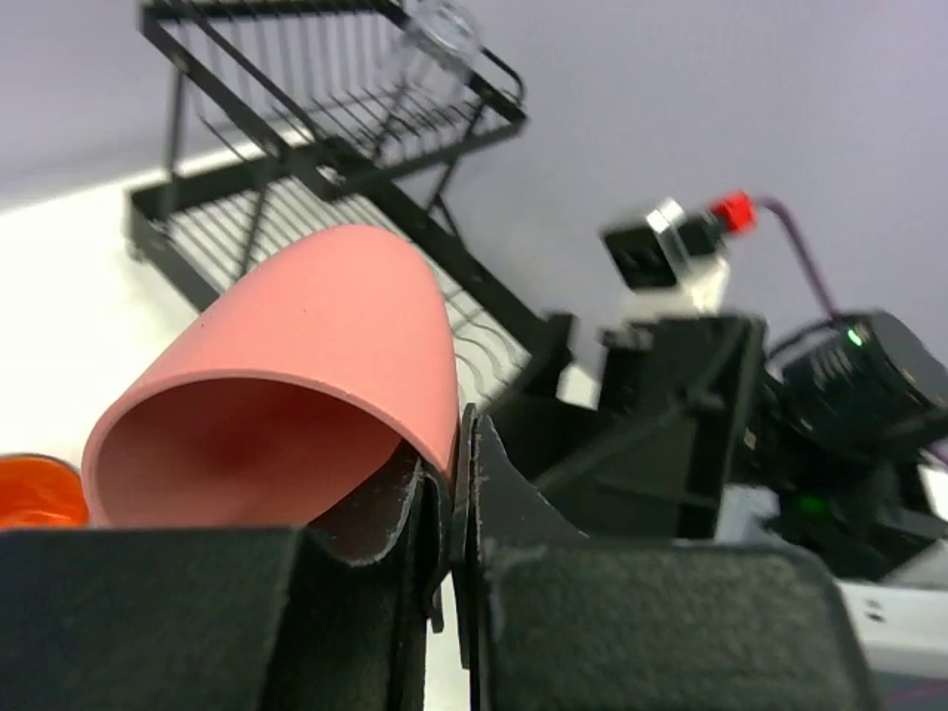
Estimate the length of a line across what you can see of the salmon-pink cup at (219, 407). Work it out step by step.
Real size ≈ 8.2 cm
Opposite edges: (84, 452), (449, 332)
Size in pixels = √((449 − 84)² + (452 − 332)²) = 384 px
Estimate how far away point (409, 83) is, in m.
0.613
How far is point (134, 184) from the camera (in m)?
0.616
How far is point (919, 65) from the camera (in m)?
0.485
